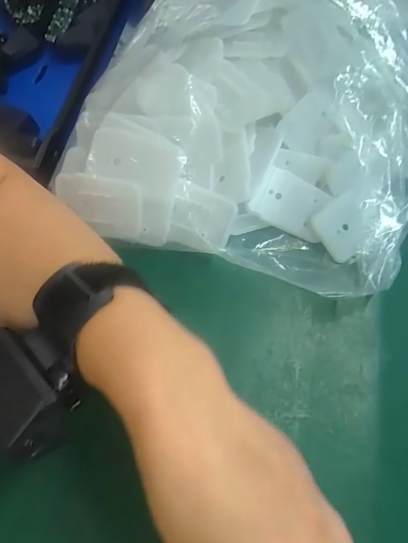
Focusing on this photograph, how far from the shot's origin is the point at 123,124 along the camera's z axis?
10.80 inches

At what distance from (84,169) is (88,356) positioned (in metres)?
0.150

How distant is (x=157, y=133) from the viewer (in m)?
0.270

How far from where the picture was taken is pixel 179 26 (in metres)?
0.290

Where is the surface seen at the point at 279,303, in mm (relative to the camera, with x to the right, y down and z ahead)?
(54, 22, 289)

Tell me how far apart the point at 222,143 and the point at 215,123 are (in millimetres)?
16

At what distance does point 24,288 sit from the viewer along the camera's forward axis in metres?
0.235

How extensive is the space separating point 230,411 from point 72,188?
0.617 ft

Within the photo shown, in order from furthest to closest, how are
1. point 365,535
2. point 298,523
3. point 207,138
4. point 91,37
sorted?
point 91,37
point 207,138
point 365,535
point 298,523

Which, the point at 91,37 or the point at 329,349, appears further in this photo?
the point at 91,37

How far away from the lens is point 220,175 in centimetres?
29.9

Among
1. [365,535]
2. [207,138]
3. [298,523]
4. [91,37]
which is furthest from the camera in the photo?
[91,37]

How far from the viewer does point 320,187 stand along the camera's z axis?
12.36 inches

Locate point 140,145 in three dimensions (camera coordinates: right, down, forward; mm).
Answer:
(-44, -89, 269)

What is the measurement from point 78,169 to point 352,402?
246 mm

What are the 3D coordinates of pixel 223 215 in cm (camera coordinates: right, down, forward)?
(1.4, -4.0, 28.1)

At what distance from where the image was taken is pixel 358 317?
0.293m

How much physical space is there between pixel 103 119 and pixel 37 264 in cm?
11.8

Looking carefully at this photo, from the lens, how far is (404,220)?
265mm

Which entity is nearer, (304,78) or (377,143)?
(377,143)

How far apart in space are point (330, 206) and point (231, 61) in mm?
137

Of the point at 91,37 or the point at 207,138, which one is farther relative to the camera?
the point at 91,37

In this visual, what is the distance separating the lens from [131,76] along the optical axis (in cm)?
27.5
